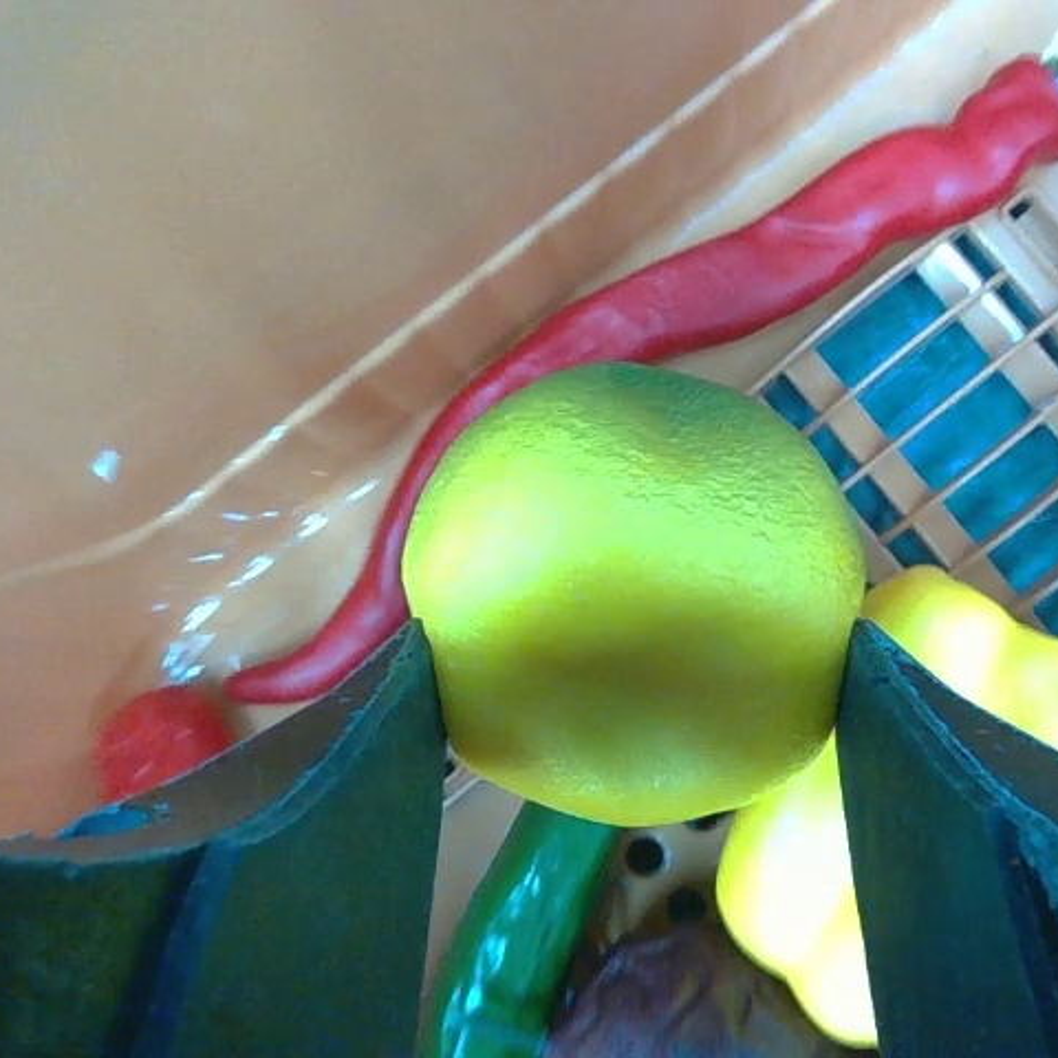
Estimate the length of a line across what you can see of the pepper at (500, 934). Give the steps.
Real size: about 2.5 cm
Edges: (459, 919), (569, 959)
Size in pixels = sqrt((569 - 459)^2 + (959 - 919)^2) = 117 px
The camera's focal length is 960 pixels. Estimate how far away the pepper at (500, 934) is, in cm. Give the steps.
Distance from the camera = focal length * real size / size in pixels = 960 * 2.5 / 117 = 20.5 cm
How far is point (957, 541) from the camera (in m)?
0.222
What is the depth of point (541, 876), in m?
0.200
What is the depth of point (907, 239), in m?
0.214
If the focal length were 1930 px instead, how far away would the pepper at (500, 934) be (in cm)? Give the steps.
Distance from the camera = focal length * real size / size in pixels = 1930 * 2.5 / 117 = 41.2 cm
